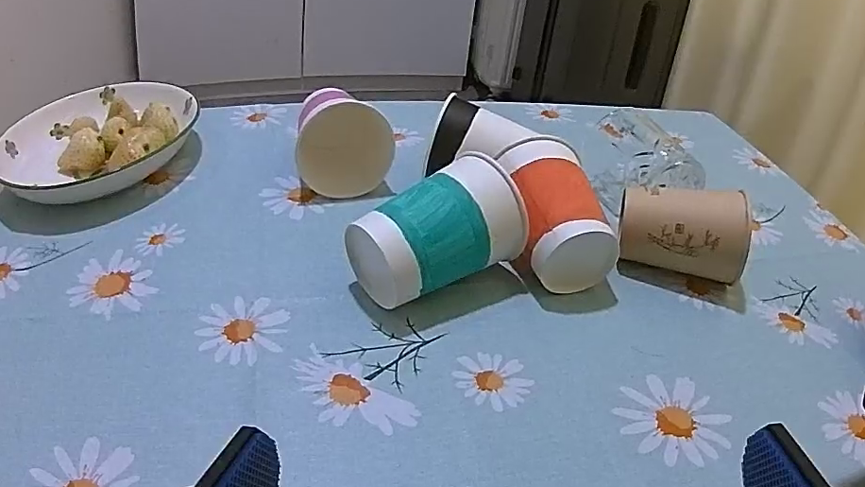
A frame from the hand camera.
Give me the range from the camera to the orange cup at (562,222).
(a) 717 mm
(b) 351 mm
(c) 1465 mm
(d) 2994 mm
b
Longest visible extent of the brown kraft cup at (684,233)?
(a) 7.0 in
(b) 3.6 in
b
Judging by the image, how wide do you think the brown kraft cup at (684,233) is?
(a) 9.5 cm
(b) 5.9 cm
b
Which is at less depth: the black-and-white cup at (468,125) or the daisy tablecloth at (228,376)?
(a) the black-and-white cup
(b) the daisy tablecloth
b
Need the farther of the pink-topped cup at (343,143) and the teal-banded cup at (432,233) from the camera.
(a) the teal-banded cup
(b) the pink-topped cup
b
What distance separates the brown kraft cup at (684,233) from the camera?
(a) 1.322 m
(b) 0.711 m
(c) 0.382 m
c
